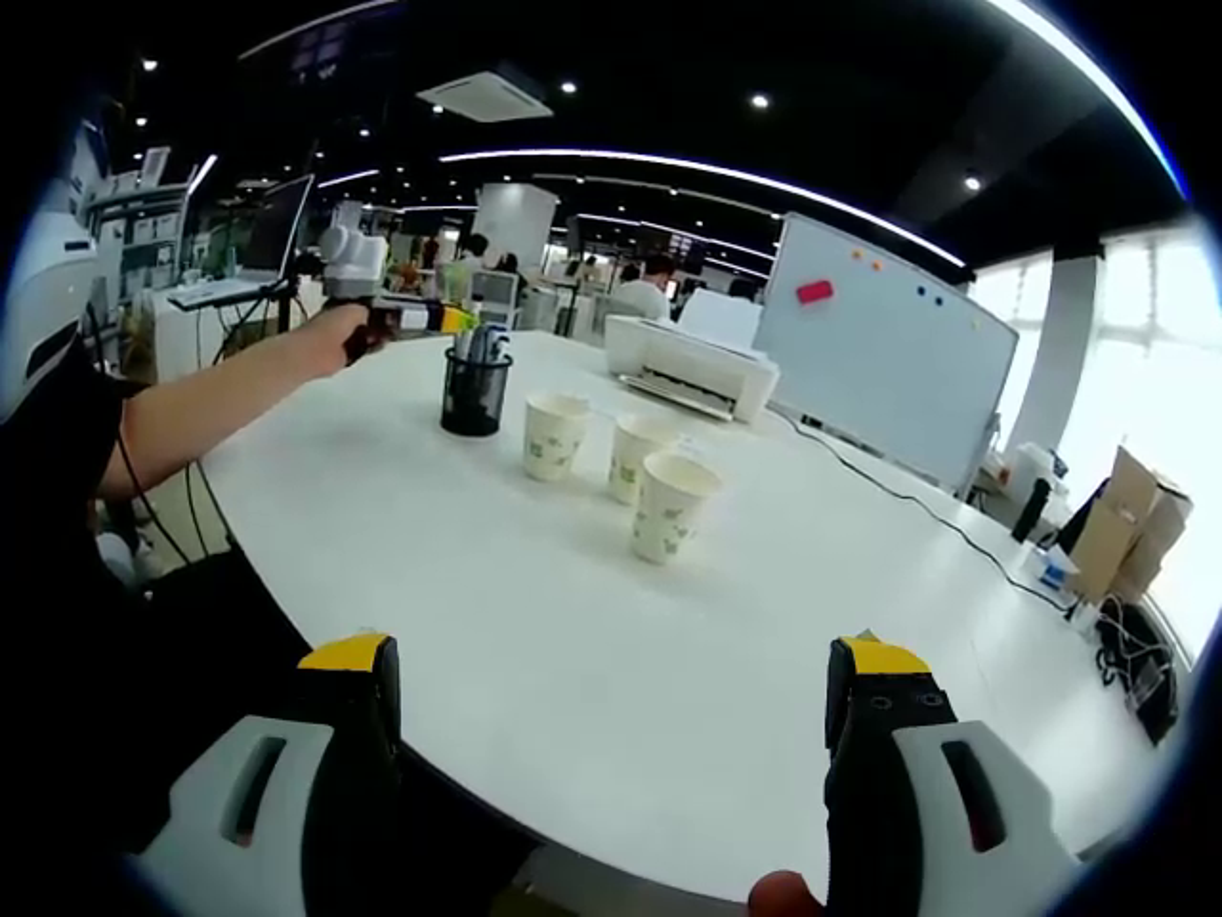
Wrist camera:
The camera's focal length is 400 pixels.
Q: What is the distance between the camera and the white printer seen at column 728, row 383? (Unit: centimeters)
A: 90.0
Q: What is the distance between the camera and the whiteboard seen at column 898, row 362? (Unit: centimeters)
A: 98.2
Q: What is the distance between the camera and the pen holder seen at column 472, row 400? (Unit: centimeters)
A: 47.7
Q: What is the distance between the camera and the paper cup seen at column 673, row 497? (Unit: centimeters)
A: 32.4
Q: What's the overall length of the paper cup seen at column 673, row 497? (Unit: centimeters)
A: 9.9
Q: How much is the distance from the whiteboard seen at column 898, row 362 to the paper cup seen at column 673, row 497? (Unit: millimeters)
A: 1112
